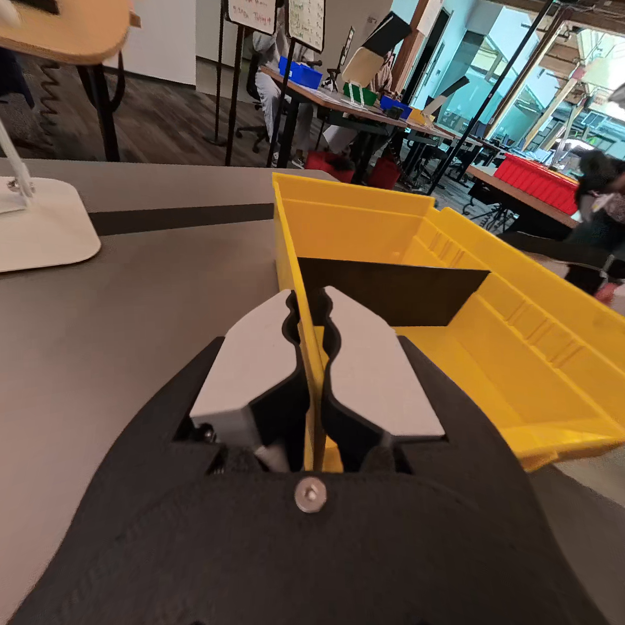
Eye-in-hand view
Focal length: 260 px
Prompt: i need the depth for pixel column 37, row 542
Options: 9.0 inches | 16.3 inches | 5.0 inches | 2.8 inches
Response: 5.0 inches

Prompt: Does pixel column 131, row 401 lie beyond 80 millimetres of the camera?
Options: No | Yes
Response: Yes

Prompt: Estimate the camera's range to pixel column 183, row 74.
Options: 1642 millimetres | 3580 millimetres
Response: 3580 millimetres

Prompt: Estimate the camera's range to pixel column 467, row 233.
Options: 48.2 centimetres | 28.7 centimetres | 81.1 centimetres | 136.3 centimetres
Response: 28.7 centimetres

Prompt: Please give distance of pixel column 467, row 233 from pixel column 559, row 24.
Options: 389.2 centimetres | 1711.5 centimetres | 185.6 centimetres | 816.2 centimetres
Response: 816.2 centimetres

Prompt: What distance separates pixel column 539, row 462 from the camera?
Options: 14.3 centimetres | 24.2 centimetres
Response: 14.3 centimetres

